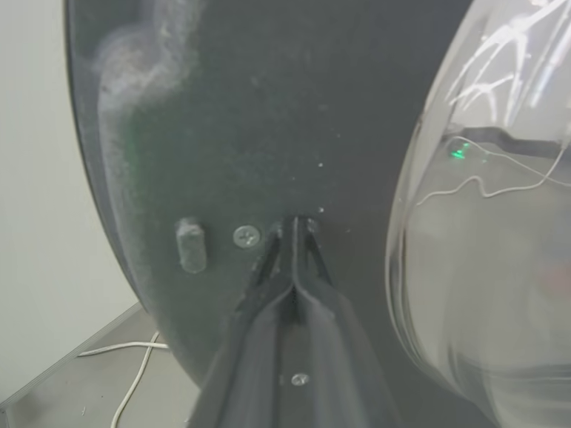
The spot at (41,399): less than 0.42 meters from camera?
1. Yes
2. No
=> 2
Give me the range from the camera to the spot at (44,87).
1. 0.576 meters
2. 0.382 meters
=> 1
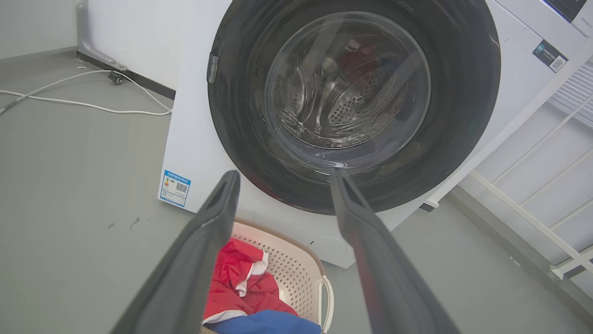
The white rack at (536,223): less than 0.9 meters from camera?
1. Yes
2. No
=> 2
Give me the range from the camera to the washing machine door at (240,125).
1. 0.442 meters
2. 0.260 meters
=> 1
